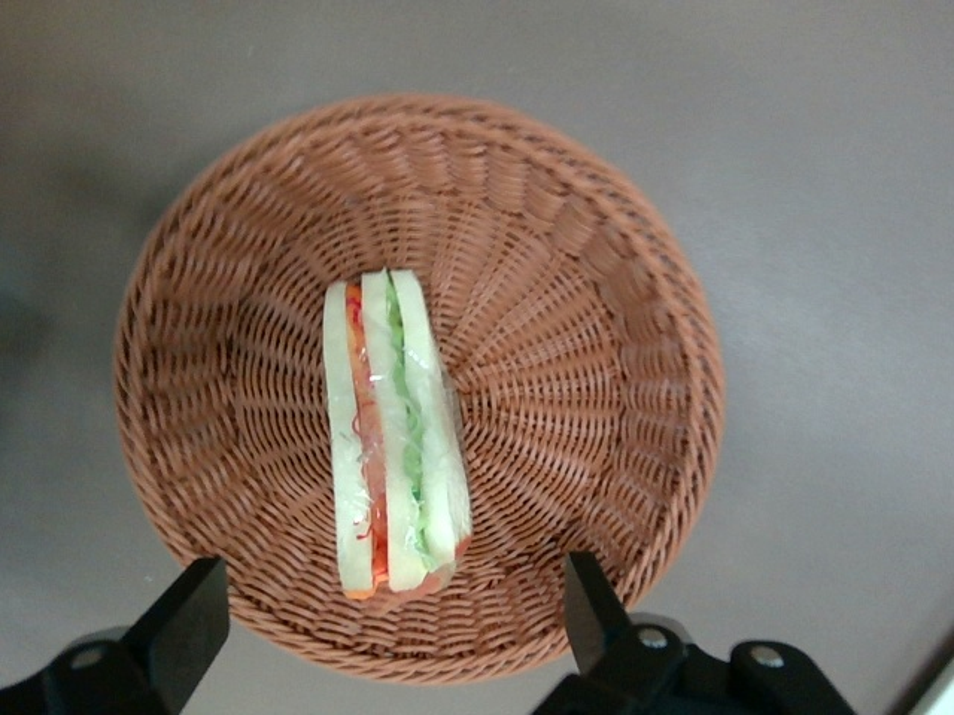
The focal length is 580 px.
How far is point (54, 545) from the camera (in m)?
0.36
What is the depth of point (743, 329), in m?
0.32
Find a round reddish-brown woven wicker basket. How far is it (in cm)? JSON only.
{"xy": [596, 374], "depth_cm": 30.8}
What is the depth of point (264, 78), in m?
0.30
